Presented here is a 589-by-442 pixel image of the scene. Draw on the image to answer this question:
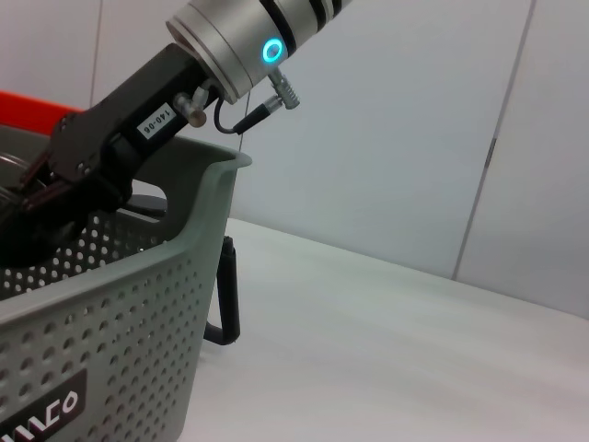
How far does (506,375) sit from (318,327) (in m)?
0.19

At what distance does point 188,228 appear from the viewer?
283 mm

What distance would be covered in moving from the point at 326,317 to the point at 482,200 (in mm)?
341

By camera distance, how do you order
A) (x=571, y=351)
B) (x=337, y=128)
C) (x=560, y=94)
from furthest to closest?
(x=337, y=128) → (x=560, y=94) → (x=571, y=351)

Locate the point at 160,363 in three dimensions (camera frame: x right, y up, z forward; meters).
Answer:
(-0.068, -0.073, 0.298)

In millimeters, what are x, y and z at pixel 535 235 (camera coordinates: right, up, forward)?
(351, -15, 805)

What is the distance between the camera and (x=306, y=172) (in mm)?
906

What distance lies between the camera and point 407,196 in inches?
33.75

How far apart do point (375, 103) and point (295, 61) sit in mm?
144

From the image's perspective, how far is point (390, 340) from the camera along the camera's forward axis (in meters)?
0.60

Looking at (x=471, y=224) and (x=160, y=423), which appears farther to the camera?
(x=471, y=224)

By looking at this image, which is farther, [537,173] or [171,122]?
[537,173]

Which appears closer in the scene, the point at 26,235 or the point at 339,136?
the point at 26,235

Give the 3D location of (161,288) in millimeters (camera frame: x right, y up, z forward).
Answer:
(-62, -31, 274)

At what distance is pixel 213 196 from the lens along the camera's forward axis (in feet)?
0.95

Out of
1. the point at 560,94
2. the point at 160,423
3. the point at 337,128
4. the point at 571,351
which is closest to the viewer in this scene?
the point at 160,423

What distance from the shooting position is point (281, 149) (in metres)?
0.91

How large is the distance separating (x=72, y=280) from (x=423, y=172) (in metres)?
0.70

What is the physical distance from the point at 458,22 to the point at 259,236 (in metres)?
0.42

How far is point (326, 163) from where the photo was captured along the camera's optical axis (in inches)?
35.08

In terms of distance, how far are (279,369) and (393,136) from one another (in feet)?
1.54

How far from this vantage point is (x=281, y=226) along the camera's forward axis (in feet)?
3.08

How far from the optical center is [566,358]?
0.64 metres
